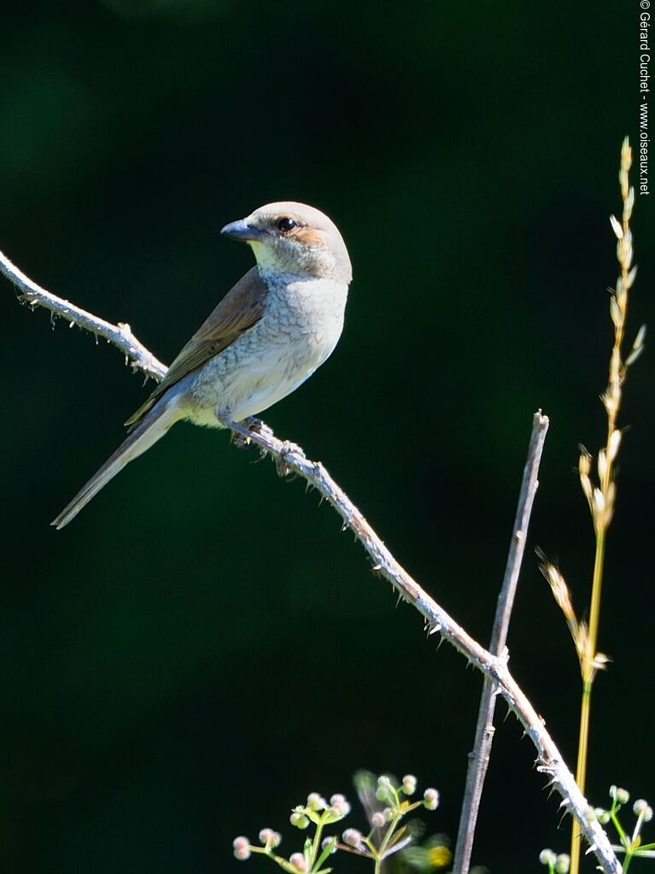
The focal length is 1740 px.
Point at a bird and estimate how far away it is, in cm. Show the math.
Location: (247, 335)
Opposite edges: (61, 526), (336, 227)
Apparent size = √((336 − 61)² + (526 − 227)²) = 406 px
Real size ≈ 15.5 cm
Distance from the camera = focal length × real size / apparent size = 1740 × 15.5 / 406 = 66.4 cm
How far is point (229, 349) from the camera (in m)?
0.662
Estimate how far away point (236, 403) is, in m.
0.661
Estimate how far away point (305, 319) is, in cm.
64.7
